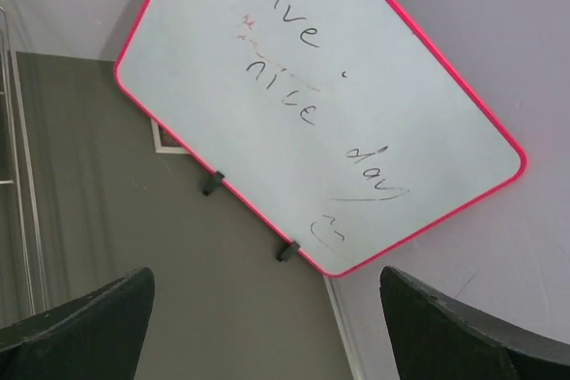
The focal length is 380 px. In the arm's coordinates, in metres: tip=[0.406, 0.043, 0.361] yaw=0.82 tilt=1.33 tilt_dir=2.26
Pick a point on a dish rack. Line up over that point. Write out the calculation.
Dish rack: at (6, 270)
Spot straight below the gripper: (129, 348)
Offset right in the picture ~ -0.135 m
Offset up in the picture ~ 0.070 m
Picture right, in the arm's axes = (cos(yaw), sin(yaw)) = (cos(0.82), sin(0.82)) = (0.682, 0.731)
Picture up, in the arm's axes = (-sin(yaw), cos(yaw)) = (-0.731, 0.682)
Move = offset right * picture right + offset up * picture up = -0.135 * (0.682, 0.731) + 0.070 * (-0.731, 0.682) = (-0.143, -0.051) m
Goal = tip + move = (0.406, 0.043) + (-0.143, -0.051) = (0.263, -0.008) m
Distance to move = sqrt((-0.143)**2 + (-0.051)**2) = 0.152 m
Lined up before the move (within 0.02 m)? 0.152 >= 0.02, so no
